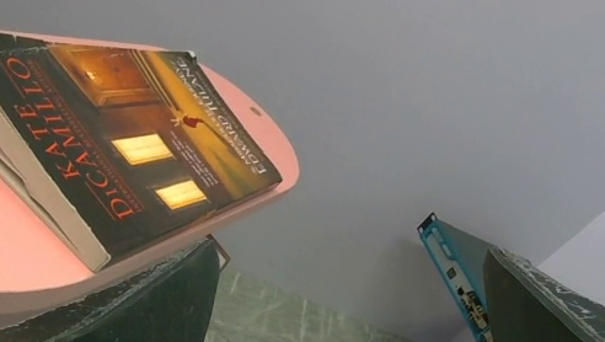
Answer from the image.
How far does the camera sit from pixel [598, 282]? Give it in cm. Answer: Roughly 93.7 cm.
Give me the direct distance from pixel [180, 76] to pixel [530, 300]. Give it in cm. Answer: Roughly 35.5 cm.
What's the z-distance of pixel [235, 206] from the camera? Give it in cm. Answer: Roughly 38.0 cm.
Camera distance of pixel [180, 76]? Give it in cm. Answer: Roughly 41.5 cm.
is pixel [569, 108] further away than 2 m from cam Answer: No.
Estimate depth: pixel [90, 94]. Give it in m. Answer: Roughly 0.323 m.
